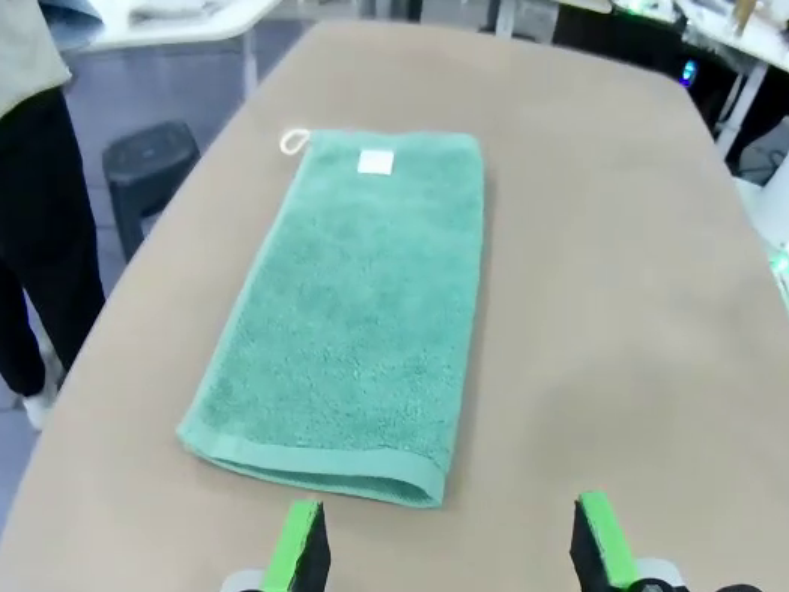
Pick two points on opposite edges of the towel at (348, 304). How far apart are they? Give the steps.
Real size ~ 17.8 cm
Edge pixels: (243, 285), (474, 327)
Apparent size = sqrt((474 - 243)**2 + (327 - 285)**2) = 235 px
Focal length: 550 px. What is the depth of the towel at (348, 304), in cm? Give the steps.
Depth = focal length * real size / apparent size = 550 * 17.8 / 235 = 41.7 cm
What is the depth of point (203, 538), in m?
0.286
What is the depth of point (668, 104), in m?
0.694
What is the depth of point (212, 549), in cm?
28.3
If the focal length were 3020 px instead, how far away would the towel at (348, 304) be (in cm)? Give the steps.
Depth = focal length * real size / apparent size = 3020 * 17.8 / 235 = 228.7 cm
